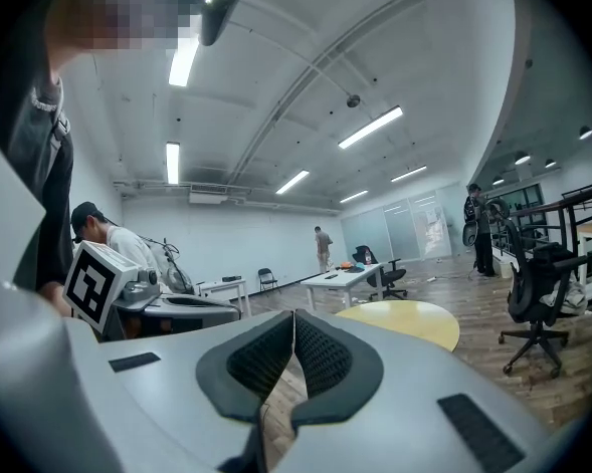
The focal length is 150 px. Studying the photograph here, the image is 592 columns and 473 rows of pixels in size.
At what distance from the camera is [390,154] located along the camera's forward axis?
429.1cm

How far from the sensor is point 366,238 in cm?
653.8

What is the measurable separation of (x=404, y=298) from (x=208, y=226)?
4973mm

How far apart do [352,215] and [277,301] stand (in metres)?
5.42

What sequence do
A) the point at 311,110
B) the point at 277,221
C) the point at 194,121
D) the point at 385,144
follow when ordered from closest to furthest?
the point at 194,121 → the point at 311,110 → the point at 385,144 → the point at 277,221

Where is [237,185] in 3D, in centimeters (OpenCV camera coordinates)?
(-184.8, -162.5, 450.5)

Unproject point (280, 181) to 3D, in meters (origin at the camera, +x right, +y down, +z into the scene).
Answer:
(-0.543, -1.991, 5.260)

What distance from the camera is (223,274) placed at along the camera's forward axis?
4.07 meters

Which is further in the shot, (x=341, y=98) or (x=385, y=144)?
(x=385, y=144)

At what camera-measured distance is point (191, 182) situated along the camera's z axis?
306.4 cm

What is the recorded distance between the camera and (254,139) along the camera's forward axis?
263.0cm

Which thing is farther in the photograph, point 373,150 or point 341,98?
point 373,150

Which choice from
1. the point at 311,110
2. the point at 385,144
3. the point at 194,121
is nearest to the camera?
the point at 194,121

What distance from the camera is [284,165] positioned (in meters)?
4.31

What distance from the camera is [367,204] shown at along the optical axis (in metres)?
6.45

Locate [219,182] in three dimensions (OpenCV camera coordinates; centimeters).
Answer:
(-223.0, -158.4, 402.6)

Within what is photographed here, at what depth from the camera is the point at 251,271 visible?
460.5cm

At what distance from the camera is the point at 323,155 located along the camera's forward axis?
4090 mm

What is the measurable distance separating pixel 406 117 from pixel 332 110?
1991mm

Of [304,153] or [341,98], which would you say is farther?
[304,153]

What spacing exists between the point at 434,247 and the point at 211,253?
7403mm

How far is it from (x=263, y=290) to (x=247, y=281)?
0.64 metres

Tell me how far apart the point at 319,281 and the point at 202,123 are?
311.2 cm
